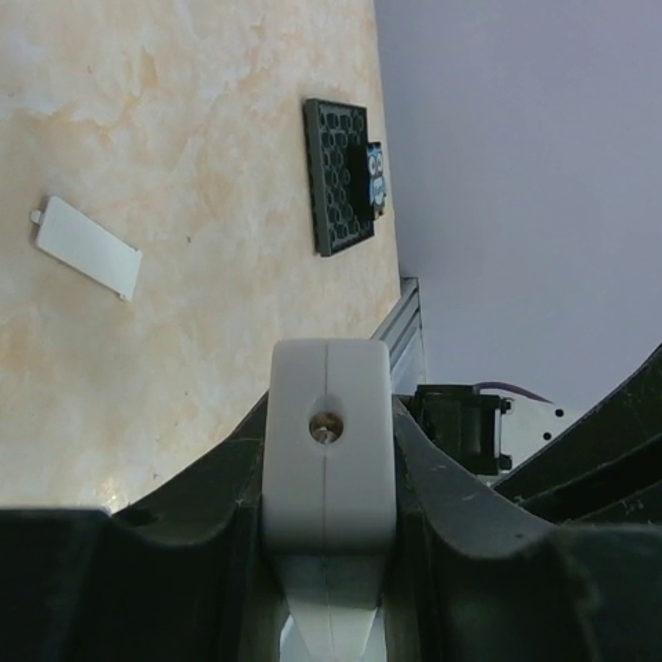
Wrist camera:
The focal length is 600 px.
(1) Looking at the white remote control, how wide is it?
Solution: Best guess: 0.024 metres.
